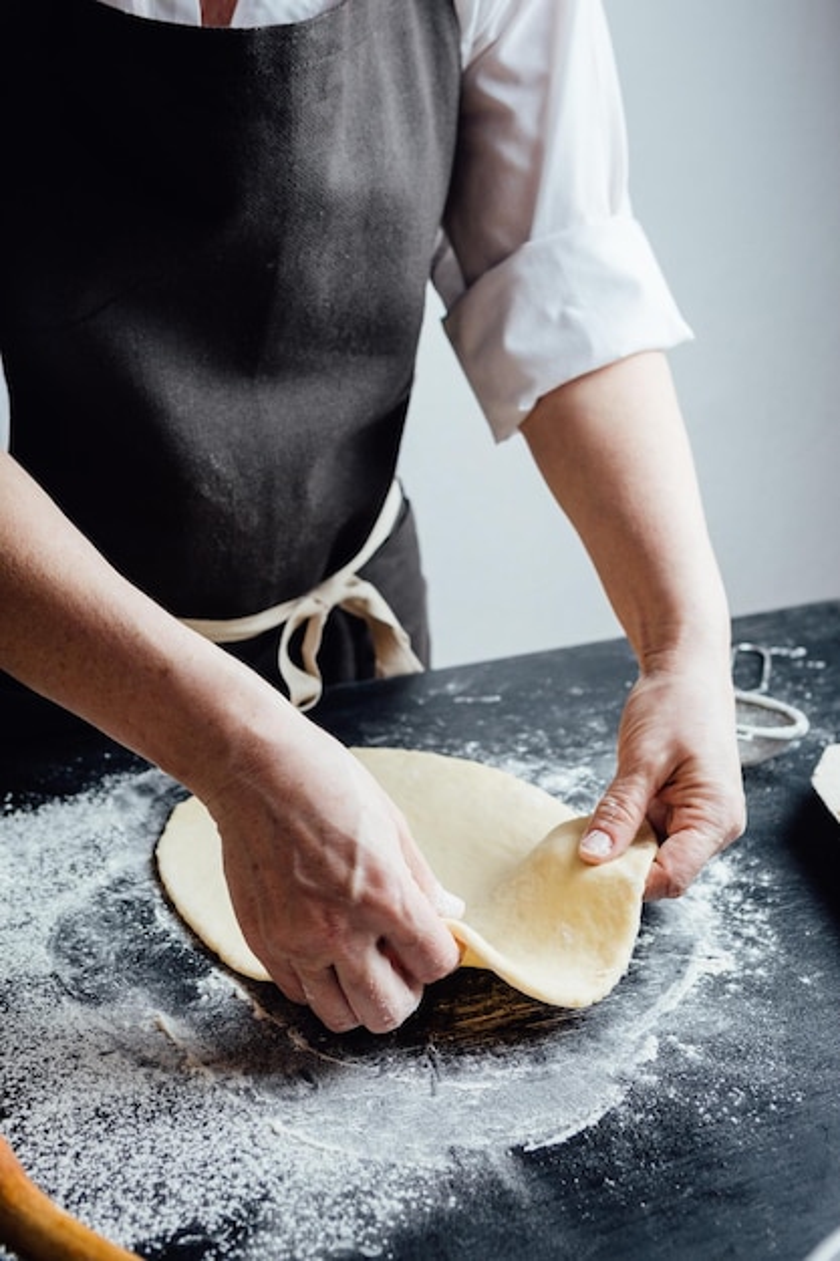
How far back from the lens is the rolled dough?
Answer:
Approx. 1120 millimetres.
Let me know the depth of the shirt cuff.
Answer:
Approx. 1201 millimetres.
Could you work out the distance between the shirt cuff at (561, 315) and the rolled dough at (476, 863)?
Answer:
Approx. 326 millimetres.
